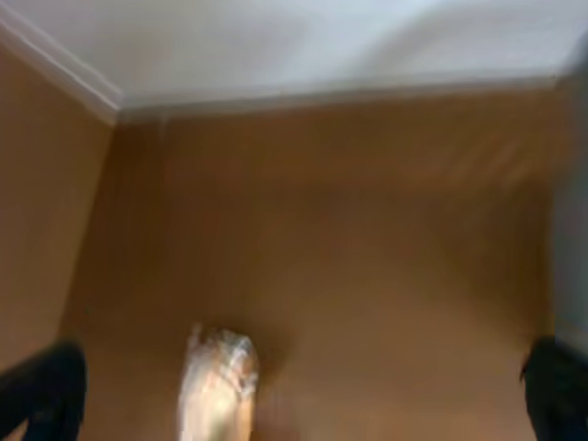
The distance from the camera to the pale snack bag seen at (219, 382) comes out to 19.4 in.
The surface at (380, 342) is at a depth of 18.9 in.
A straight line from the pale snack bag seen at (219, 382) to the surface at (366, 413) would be 7.1 in long.
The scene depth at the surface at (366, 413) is 18.2 in.
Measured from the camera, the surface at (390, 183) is 21.1 in away.
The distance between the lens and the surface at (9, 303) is 23.4 in.
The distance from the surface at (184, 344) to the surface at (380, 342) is 10.9 in.
